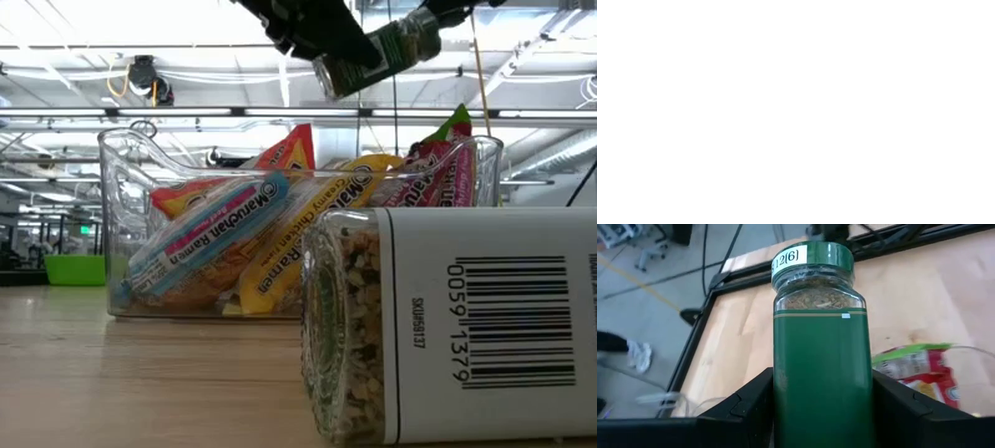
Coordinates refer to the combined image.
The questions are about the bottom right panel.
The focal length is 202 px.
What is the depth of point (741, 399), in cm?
7.0
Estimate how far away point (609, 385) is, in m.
1.96
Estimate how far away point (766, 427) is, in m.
0.08
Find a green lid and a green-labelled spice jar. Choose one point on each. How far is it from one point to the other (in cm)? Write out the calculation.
Green lid: at (812, 261), depth ≈ 8.5 cm
Green-labelled spice jar: at (821, 348), depth ≈ 7.9 cm
Offset across the image ≈ 3.7 cm
Depth offset = 8.5 - 7.9 = 0.6 cm
Straight-line distance = sqrt(offset across the image^2 + depth offset^2) = sqrt(3.7^2 + 0.6^2) = 3.7 cm
